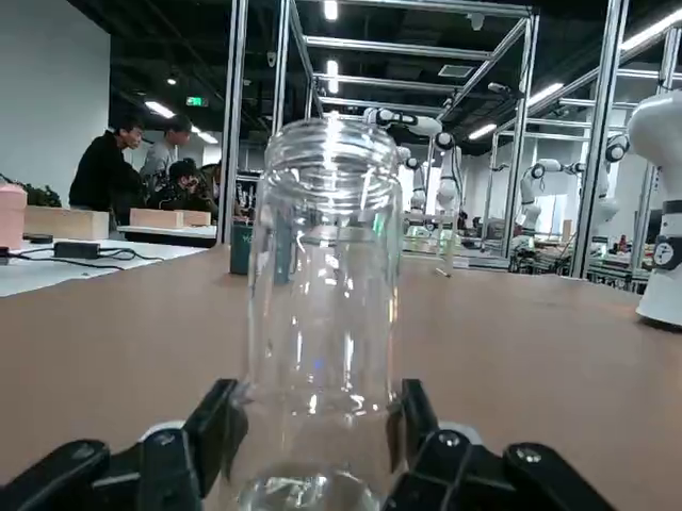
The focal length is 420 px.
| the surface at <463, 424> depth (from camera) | 0.288 m |
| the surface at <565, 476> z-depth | 0.089 m |
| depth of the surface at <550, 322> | 0.646 m |
